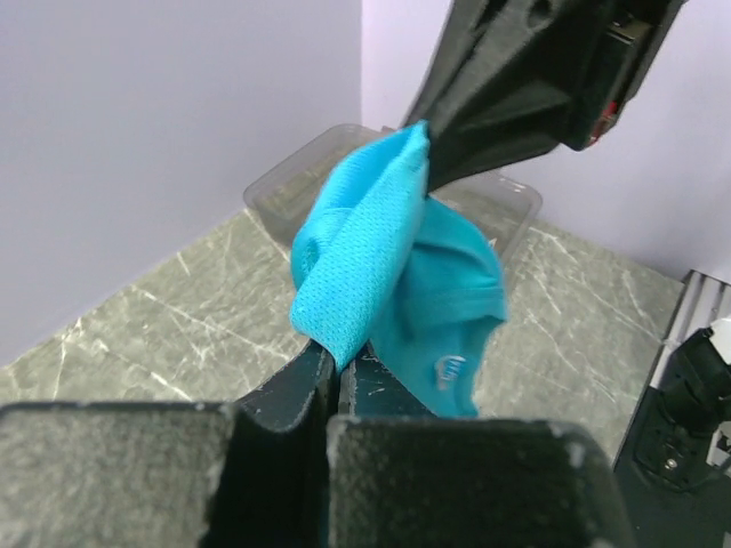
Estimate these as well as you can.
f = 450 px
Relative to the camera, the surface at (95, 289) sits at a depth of 672 millimeters.
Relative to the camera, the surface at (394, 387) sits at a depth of 89 millimeters.
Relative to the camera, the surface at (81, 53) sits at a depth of 516 millimeters.
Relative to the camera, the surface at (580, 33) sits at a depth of 151 millimeters.
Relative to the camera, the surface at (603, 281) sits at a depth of 730 millimeters.
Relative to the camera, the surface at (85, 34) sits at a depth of 512 millimeters.
